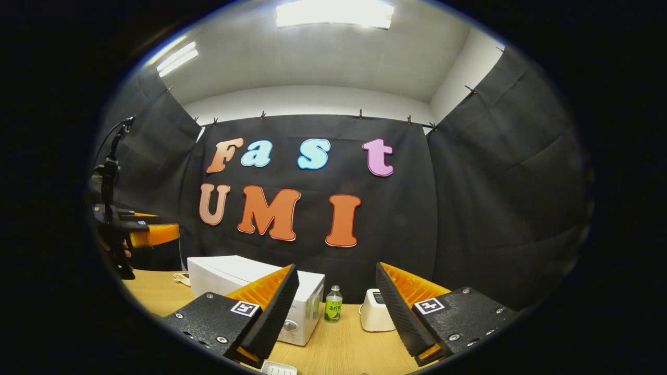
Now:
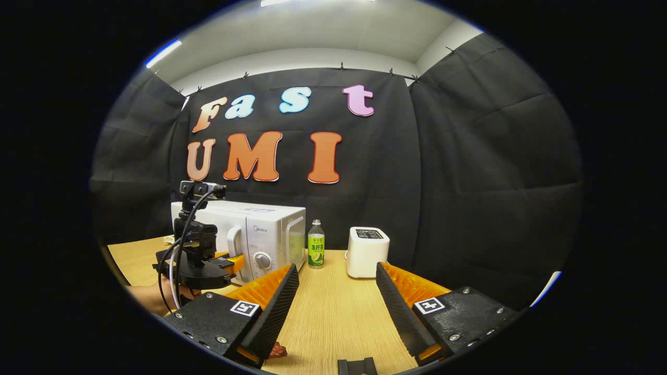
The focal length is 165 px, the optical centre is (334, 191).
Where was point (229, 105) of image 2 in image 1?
[245, 150]
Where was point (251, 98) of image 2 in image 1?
[268, 145]
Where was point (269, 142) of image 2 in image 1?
[286, 201]
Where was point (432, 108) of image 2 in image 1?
[450, 162]
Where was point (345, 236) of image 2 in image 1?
[361, 295]
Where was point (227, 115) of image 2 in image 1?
[243, 161]
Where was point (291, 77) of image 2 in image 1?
[309, 125]
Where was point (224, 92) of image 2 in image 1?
[241, 132]
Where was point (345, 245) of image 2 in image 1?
[360, 301]
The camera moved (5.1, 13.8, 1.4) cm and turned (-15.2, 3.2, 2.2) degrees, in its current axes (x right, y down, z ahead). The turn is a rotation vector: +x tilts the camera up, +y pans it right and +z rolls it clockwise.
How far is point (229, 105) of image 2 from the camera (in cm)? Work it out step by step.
Match in image 1: (245, 150)
Lens distortion: too large to triangulate
Estimated depth ≈ 76.7 cm
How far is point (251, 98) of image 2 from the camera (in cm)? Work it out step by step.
Match in image 1: (268, 145)
Lens distortion: too large to triangulate
Estimated depth ≈ 78.5 cm
